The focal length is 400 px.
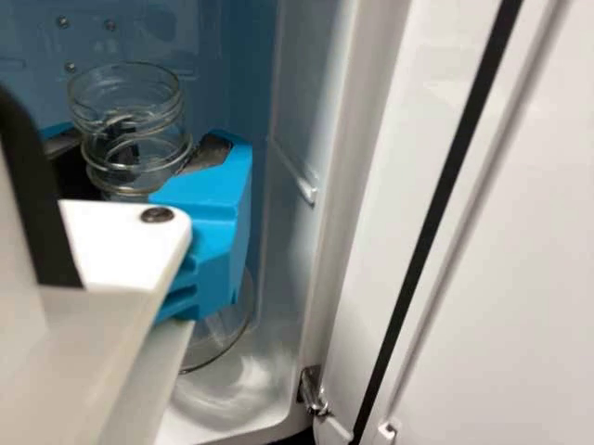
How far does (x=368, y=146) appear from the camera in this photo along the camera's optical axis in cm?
15.9

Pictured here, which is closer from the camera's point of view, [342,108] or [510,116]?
[510,116]

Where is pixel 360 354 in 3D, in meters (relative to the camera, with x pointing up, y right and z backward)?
(-0.065, 0.033, -0.202)

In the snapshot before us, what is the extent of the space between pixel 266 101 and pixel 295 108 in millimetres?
38

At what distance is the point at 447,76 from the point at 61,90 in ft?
0.844

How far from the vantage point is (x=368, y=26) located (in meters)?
0.135

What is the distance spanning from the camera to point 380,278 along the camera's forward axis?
17.6 centimetres

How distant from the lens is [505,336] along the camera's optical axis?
5.80 inches

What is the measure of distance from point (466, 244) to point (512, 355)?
44 mm

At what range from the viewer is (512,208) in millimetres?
130

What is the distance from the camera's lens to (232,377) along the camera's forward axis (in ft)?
0.935

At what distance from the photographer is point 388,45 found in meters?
0.138

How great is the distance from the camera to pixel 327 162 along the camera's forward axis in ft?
0.526

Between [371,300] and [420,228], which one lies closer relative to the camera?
[420,228]

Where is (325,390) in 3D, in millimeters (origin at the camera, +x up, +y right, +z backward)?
(-97, 18, -236)

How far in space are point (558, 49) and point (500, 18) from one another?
0.057 feet

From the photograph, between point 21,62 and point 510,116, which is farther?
point 21,62
